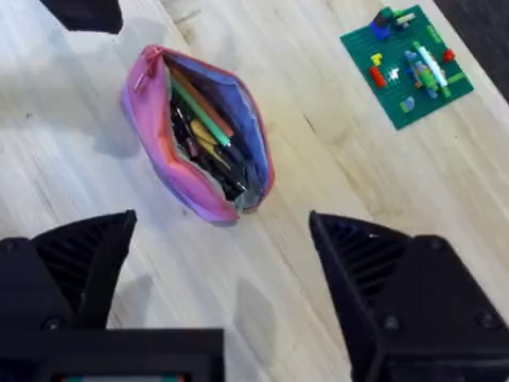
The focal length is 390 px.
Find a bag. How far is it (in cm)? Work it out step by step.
Position in the image: (187, 99)
Edge pixels: (160, 47), (242, 210)
Size in pixels = √((242 − 160)² + (210 − 47)²) = 182 px
True size ≈ 19.9 cm
Distance = focal length × true size / size in pixels = 390 × 19.9 / 182 = 42.6 cm
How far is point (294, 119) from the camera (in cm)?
52.8
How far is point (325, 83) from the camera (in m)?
0.55
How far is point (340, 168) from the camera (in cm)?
52.3
